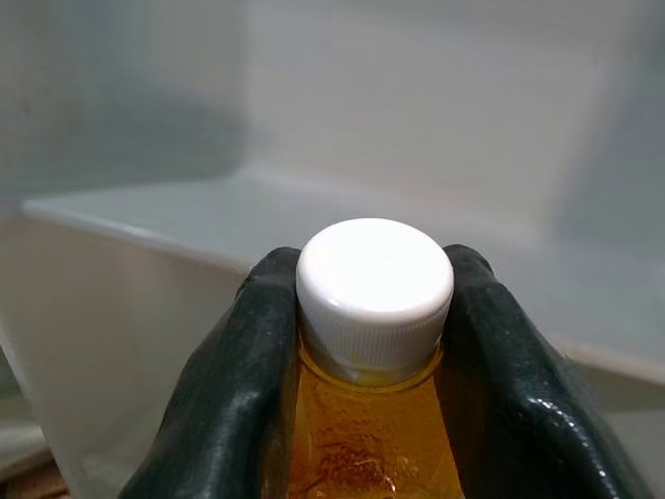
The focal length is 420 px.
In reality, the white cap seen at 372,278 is 1 in wide.
